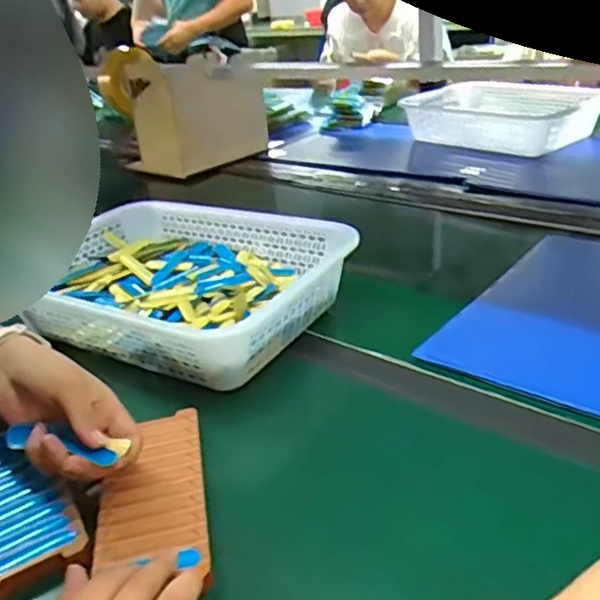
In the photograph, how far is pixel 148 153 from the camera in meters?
1.373

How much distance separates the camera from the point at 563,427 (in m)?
0.514

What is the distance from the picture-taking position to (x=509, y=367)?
1.969 feet

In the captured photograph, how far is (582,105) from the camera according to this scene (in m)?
1.234

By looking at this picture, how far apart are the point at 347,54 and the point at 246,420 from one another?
2069 mm

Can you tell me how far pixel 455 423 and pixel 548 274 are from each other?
33.3 cm

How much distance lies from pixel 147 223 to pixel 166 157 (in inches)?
20.85

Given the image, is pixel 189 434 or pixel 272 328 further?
pixel 272 328

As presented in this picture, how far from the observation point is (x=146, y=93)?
4.559ft

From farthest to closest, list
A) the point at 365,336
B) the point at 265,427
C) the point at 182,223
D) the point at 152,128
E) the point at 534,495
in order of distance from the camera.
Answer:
the point at 365,336
the point at 152,128
the point at 182,223
the point at 265,427
the point at 534,495

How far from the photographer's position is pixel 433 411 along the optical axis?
551mm

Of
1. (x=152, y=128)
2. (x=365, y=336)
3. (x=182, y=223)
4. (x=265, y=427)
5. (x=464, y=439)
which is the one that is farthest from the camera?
(x=365, y=336)

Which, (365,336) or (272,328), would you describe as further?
(365,336)

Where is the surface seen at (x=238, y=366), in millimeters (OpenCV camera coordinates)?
(-56, 60, 571)

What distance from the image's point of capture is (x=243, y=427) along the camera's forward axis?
0.576 m

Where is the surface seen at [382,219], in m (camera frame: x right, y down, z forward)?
(0.222, -0.217, 1.707)

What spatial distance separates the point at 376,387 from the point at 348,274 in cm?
116.8

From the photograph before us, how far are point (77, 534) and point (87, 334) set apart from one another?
28.1 centimetres

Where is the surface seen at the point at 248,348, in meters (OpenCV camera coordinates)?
(-0.046, 0.043, 0.568)

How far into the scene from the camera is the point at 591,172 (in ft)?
4.271

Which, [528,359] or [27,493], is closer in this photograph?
[27,493]

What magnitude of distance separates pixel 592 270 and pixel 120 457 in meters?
0.611

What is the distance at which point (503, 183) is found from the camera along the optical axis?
110.0cm
